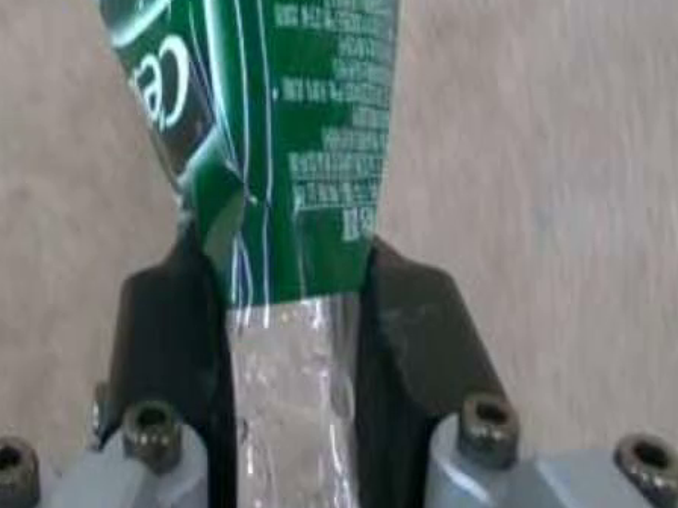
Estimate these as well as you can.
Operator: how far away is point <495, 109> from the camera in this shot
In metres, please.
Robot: 0.347 metres.
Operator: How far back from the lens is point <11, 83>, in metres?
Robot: 0.384 metres or so.
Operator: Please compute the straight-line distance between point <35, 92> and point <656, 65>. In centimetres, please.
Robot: It comes to 29.9 centimetres.
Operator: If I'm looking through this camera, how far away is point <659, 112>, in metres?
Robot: Depth: 0.338 metres.
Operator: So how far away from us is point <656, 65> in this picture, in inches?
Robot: Around 13.4 inches.
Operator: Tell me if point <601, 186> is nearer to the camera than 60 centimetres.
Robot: Yep
